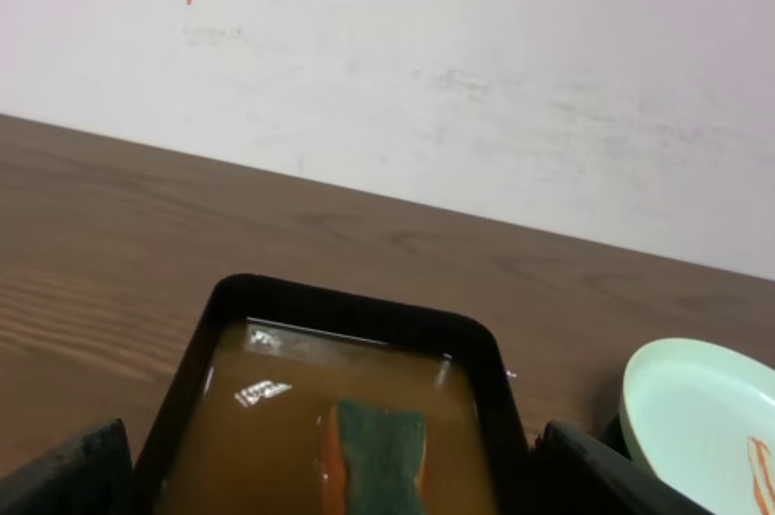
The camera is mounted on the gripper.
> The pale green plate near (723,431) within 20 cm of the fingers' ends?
No
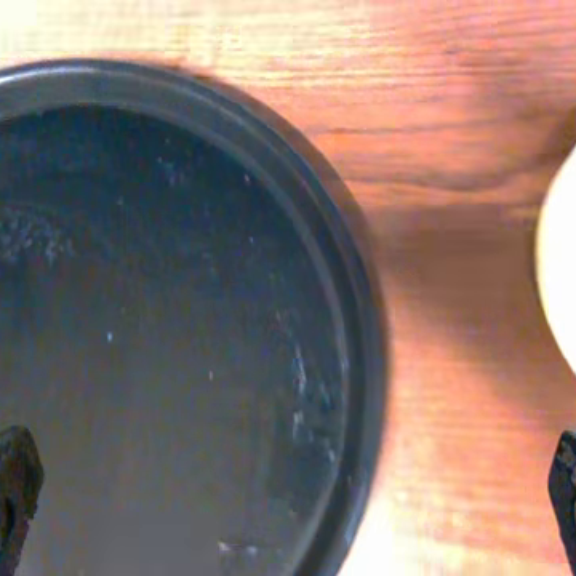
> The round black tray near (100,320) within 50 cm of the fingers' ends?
Yes
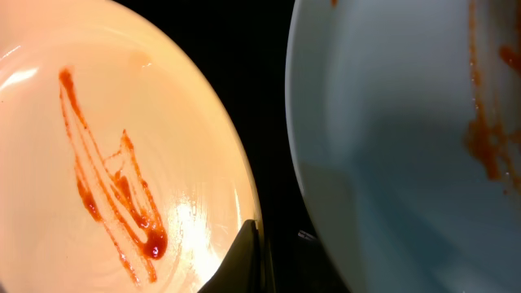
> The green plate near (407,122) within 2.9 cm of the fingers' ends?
No
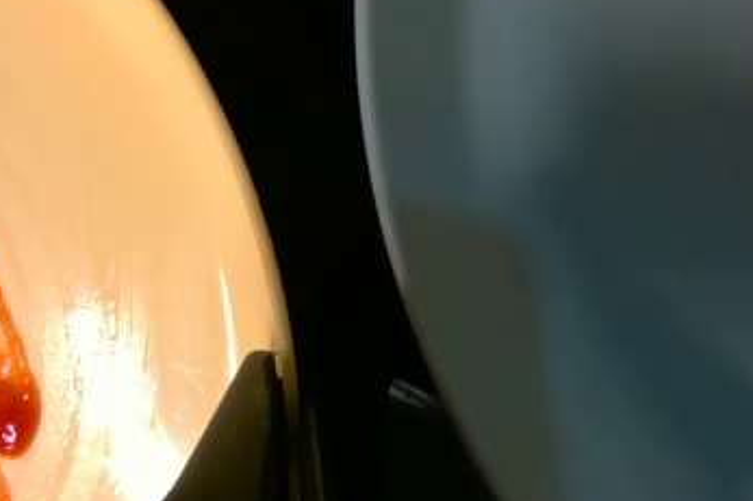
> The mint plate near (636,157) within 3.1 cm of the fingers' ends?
No
